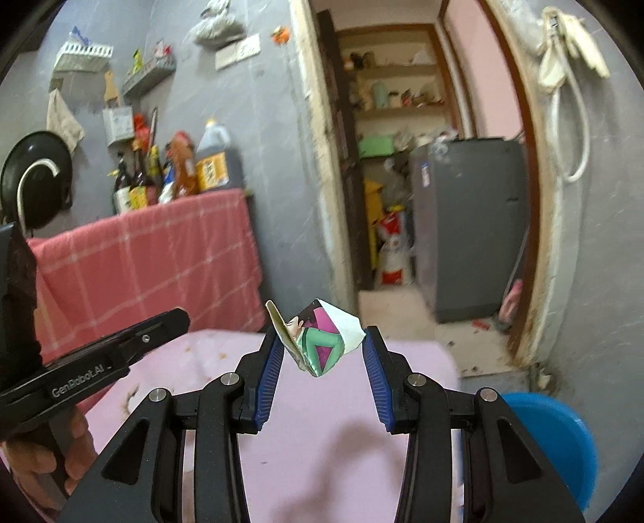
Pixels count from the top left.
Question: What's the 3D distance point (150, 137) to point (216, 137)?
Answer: 15.8 inches.

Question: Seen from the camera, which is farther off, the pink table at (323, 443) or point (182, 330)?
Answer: The pink table at (323, 443).

